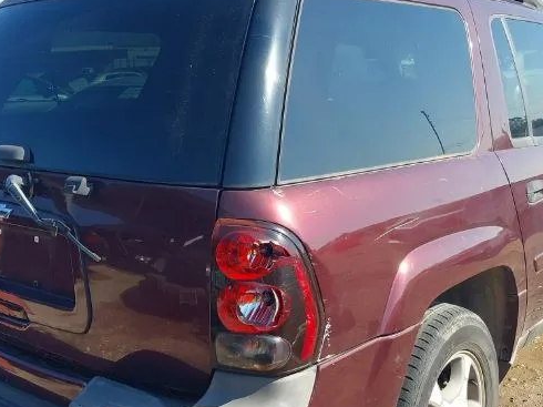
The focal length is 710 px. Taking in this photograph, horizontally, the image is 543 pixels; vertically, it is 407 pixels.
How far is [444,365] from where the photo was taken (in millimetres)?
2381

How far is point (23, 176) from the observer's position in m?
2.24

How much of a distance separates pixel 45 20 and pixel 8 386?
1272 mm

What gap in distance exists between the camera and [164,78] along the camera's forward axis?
82.6 inches

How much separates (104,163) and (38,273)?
0.44 m

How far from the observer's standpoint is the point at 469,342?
250 centimetres

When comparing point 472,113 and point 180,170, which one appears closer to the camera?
point 180,170

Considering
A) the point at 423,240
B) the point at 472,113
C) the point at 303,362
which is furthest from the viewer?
the point at 472,113

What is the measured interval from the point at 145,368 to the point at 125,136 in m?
0.68

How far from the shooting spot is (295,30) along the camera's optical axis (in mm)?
2073

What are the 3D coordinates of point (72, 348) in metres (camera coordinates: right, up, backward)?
(-0.61, -0.45, -2.21)

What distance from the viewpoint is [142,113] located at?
2.09 metres

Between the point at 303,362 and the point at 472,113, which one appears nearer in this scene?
the point at 303,362

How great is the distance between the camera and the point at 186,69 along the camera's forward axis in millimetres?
2065

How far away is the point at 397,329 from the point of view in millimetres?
2127

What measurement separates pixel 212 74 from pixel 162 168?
0.30 m

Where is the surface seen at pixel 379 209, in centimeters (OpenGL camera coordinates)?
(32, -2, -211)

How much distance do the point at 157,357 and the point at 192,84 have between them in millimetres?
784

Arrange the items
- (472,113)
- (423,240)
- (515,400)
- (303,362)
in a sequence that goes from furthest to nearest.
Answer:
(515,400), (472,113), (423,240), (303,362)

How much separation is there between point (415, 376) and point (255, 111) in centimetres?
100

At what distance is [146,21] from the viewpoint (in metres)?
2.23

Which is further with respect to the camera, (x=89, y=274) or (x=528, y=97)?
(x=528, y=97)

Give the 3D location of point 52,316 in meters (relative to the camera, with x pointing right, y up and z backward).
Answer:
(-0.68, -0.35, -2.22)
